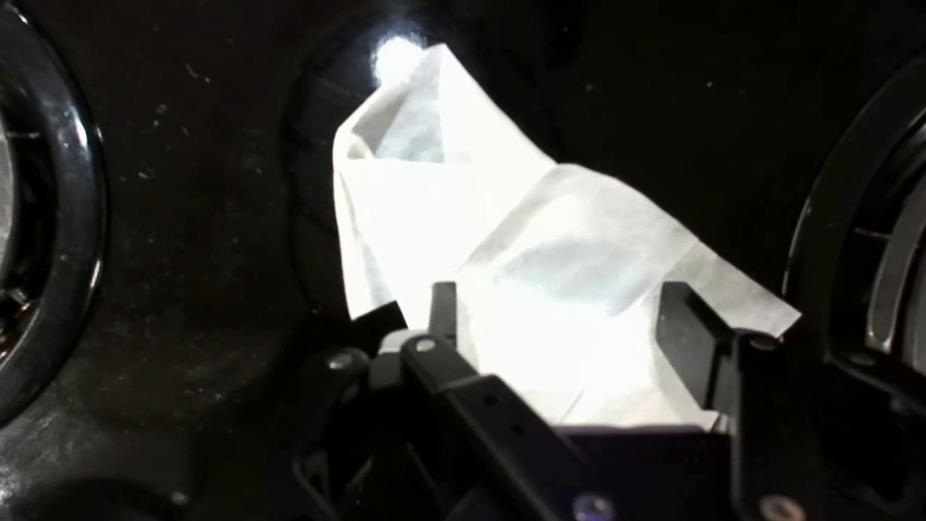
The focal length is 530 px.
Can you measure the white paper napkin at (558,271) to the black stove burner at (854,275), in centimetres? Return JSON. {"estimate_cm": 10.0}
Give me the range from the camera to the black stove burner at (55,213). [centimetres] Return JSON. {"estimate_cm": 18.1}
